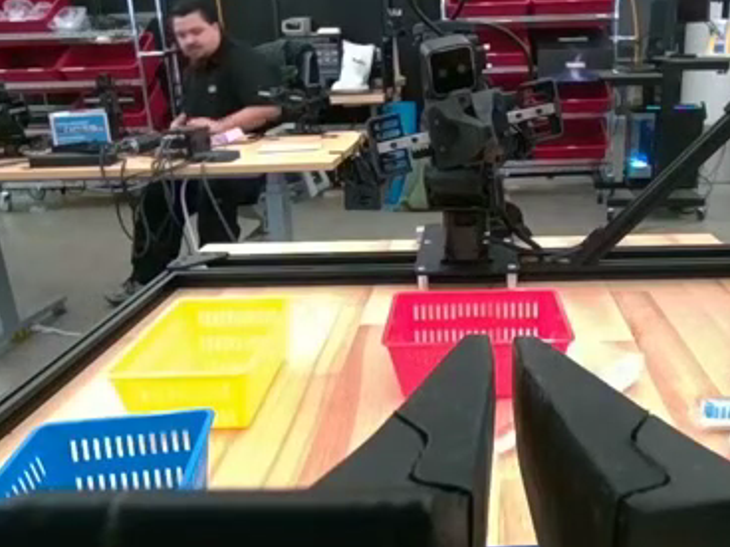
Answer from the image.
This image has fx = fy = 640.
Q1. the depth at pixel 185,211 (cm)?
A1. approximately 242.3 centimeters

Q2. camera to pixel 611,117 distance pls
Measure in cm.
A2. approximately 370.3 centimeters

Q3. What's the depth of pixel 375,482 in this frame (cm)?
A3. approximately 6.1 centimeters

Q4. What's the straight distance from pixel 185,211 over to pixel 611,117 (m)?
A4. approximately 2.589 meters

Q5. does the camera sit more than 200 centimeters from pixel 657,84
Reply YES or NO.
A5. YES

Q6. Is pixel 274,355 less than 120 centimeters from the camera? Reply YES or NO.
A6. YES

